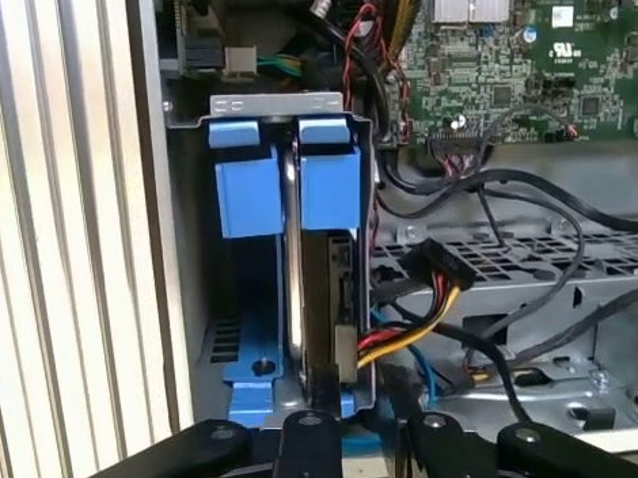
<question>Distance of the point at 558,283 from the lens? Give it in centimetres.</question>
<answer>26.9</answer>
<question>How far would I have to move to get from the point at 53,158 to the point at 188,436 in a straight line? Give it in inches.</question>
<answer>10.9</answer>
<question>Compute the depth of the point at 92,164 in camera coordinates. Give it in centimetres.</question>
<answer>33.2</answer>
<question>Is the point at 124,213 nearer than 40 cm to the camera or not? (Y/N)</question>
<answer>Y.</answer>
